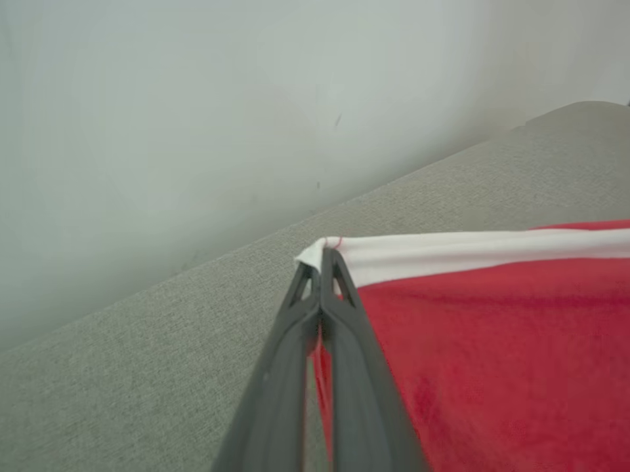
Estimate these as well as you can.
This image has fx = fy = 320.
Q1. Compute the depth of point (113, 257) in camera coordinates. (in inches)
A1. Approximately 12.2 inches.

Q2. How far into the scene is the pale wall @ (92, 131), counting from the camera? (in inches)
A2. Approximately 9.2 inches.

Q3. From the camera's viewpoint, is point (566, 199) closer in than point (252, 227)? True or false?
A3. True.

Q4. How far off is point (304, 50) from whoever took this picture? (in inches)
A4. Approximately 11.4 inches.

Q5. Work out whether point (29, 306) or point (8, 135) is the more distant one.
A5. Point (29, 306).

